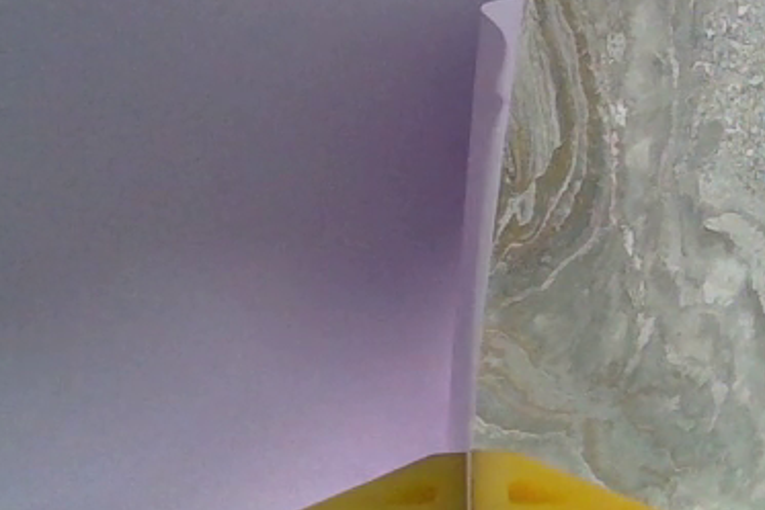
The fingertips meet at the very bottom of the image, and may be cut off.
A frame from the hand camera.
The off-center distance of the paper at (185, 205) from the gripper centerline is 3.8 cm left.
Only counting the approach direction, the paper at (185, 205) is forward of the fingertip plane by 2.9 cm.
